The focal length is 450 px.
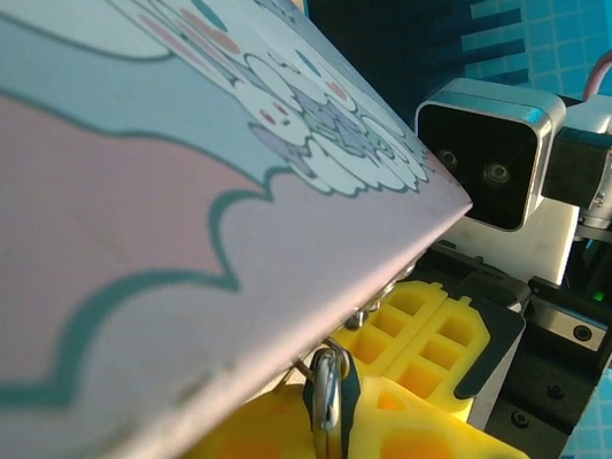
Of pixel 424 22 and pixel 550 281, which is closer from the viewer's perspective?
pixel 550 281

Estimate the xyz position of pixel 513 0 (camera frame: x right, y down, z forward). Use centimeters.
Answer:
(29.8, -32.8, 63.3)

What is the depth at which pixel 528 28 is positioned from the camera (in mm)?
629

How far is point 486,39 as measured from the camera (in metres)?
0.646

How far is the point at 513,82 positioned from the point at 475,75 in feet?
0.179

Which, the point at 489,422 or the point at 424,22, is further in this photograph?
the point at 424,22

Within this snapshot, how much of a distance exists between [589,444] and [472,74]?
0.572m

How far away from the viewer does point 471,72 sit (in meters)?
0.654

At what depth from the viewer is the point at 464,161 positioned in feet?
0.490

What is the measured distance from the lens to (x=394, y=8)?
68.1 centimetres

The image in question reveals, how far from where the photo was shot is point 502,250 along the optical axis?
16.9 centimetres

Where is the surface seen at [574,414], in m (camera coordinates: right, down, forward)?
(0.095, 0.066, 0.151)

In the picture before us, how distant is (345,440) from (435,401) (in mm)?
57

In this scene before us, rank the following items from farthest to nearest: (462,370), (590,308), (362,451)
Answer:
(590,308), (462,370), (362,451)

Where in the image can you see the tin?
(133, 235)

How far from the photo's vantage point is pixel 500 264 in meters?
0.172

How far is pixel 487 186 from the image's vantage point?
0.148 meters

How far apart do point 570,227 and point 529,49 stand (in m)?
0.589
